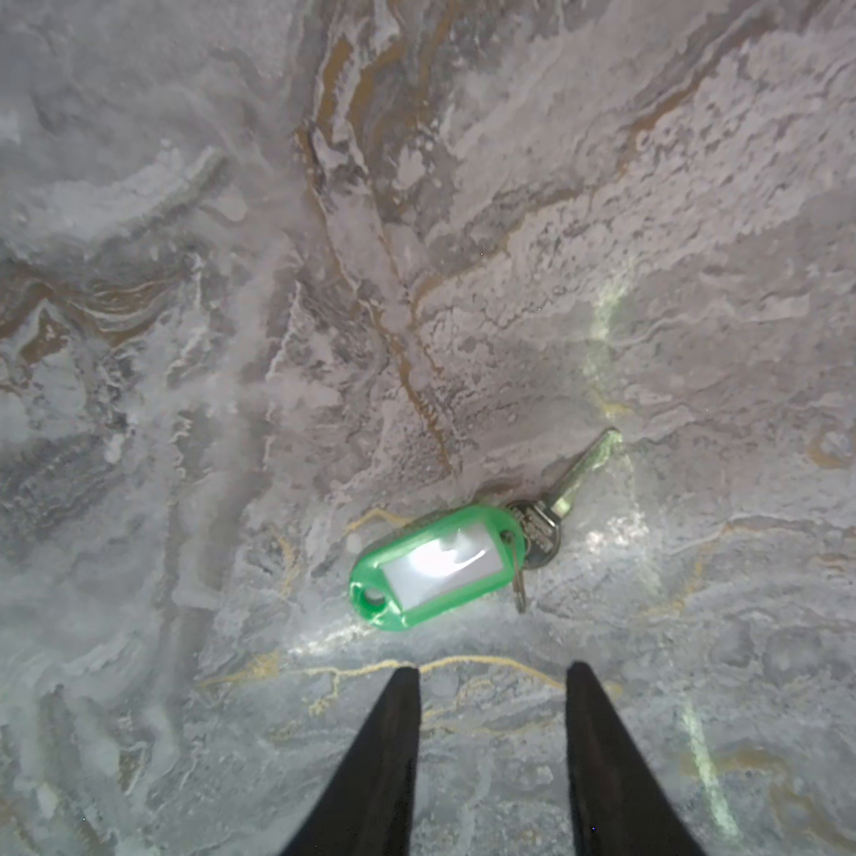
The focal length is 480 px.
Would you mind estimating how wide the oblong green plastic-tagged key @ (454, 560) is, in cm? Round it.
2 cm
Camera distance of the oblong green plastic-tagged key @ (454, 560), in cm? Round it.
12 cm
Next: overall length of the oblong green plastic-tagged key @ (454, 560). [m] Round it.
0.05 m
